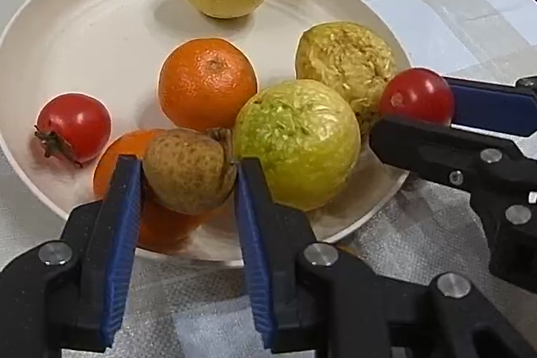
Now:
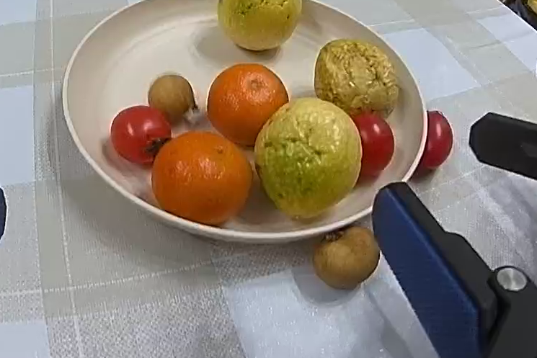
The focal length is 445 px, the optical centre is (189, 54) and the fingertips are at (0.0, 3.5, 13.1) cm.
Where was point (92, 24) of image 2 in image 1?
out of view
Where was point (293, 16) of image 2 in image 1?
out of view
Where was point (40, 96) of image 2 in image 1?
out of view
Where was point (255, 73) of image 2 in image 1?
[216, 50]
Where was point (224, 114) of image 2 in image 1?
[178, 103]
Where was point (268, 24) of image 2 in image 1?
out of view
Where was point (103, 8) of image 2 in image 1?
out of view
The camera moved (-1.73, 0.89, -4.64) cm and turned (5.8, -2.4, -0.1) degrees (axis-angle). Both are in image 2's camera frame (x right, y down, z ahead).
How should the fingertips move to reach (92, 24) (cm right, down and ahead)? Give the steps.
Same point in image 1: out of view, so can't triangulate
Depth by eye ≈ 36.2 cm
Right of the camera = (x - centre x) × depth / focal length = (92 - 189) × 36.2 / 445 = -7.9 cm
Down from the camera = (y - centre y) × depth / focal length = (24 - 54) × 36.2 / 445 = -2.4 cm
Offset = (right, down, depth) - fingertips = (-7.9, -2.4, 36.2) - (0.0, 3.5, 13.1) = (-7.9, -5.9, 23.1) cm
Would closing now pinch that exact spot? no
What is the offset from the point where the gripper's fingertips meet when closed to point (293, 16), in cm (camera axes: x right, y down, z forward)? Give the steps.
Same point in image 1: out of view, so can't triangulate
Depth by eye ≈ 34.1 cm
Right of the camera ≈ 8.2 cm
Down from the camera ≈ -3.0 cm
Offset = (right, down, depth) - fingertips = (8.2, -3.0, 34.1) - (0.0, 3.5, 13.1) = (8.2, -6.5, 21.0) cm
Would closing now pinch that exact spot? no
